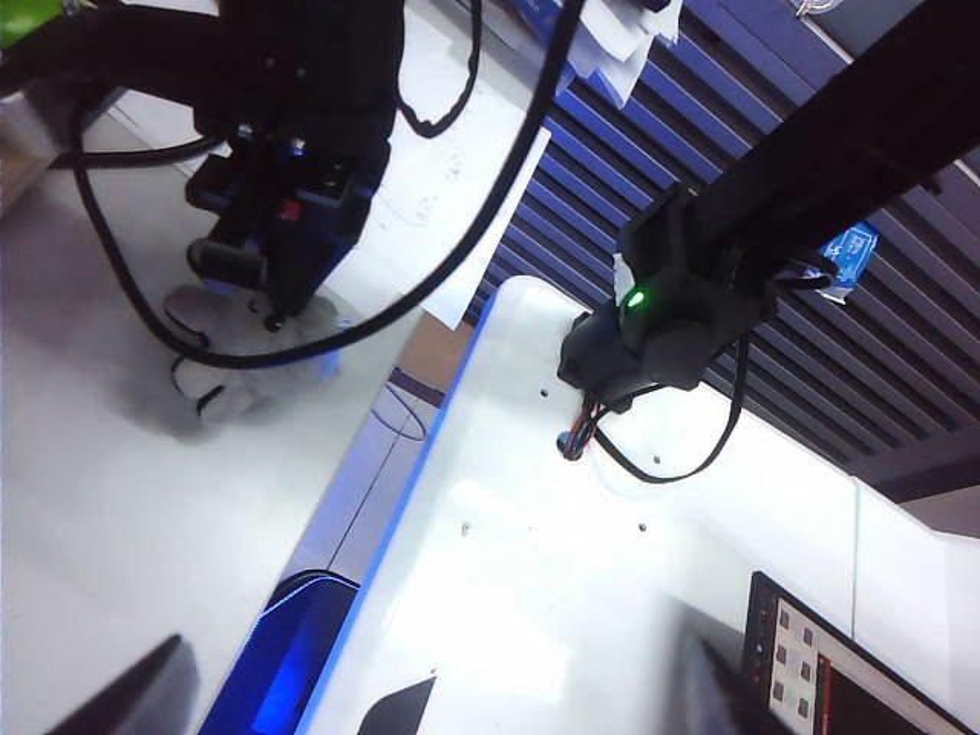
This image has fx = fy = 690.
What left-right shift would put the TCP in line with the octopus near [245, 377]? Answer in metres. Positive means right. Answer: -0.110
Along the line the hand is pointing, how far ahead of the fingertips does the octopus near [245, 377] lie? Answer in metres. Answer: 0.211
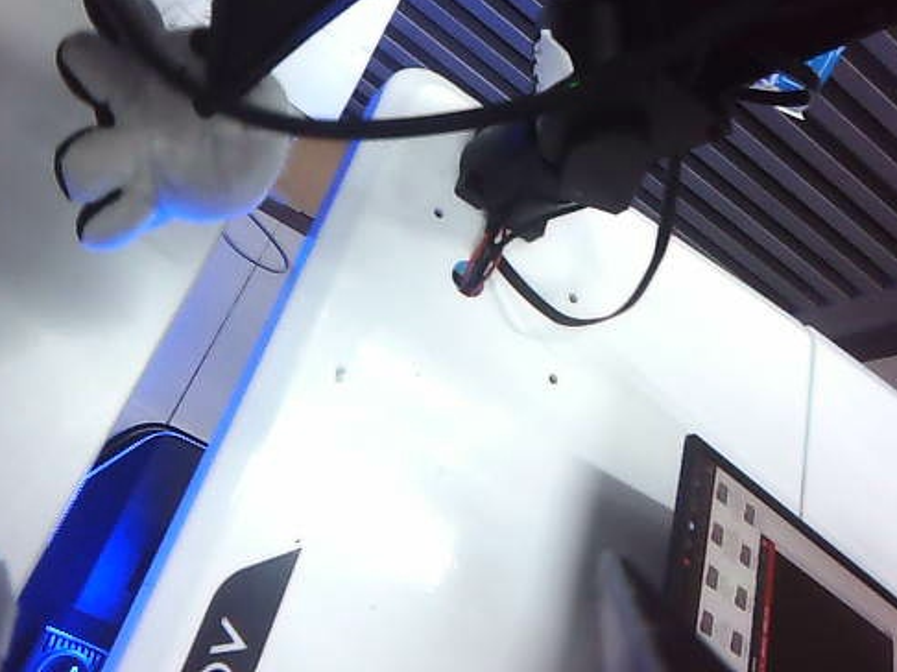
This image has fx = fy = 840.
What left-right shift would put the TCP in line with the octopus near [155, 146]? Answer in metres. Count right as positive. Answer: -0.062
Along the line the hand is pointing, how far ahead of the fingertips does the octopus near [155, 146] lie? Answer in metres. Answer: 0.174
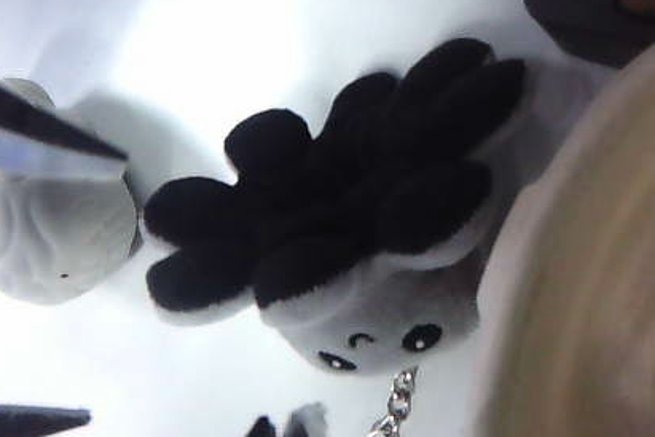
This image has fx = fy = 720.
What left-right shift would put the TCP in line with the octopus near [352, 193]? Answer in metres. Use signs: + is right. Answer: 0.009
Along the line the hand is pointing, how far ahead of the fingertips does the octopus near [352, 193] lie? Answer in metres. Answer: 0.062
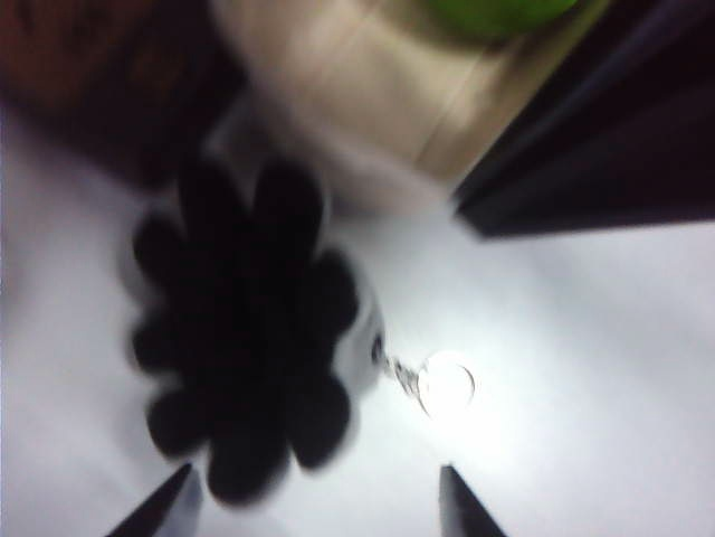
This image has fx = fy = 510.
What left-right shift would put the TCP in line with the octopus near [247, 348]? Answer in metres. Count right as positive. Answer: -0.023
Along the line the hand is pointing, how far ahead of the fingertips does the octopus near [247, 348] lie? Answer in metres. Answer: 0.043
